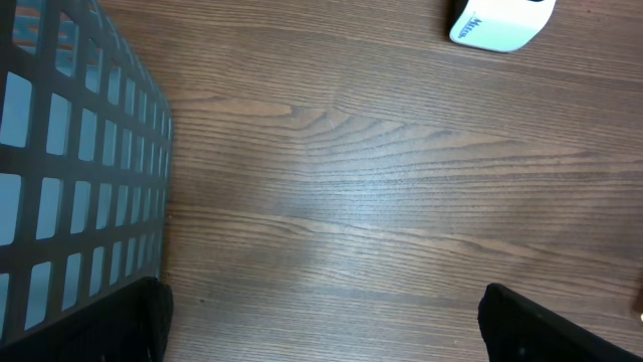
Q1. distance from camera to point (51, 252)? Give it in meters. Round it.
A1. Depth: 0.14 m.

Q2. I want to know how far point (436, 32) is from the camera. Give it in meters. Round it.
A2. I'd say 0.39 m.

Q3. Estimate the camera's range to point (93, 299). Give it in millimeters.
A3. The camera is 181 mm from point (93, 299).

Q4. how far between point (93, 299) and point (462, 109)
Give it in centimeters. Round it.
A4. Straight line: 39 cm.

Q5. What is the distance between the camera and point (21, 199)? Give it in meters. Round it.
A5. Approximately 0.12 m.

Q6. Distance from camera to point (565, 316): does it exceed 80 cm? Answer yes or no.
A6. no

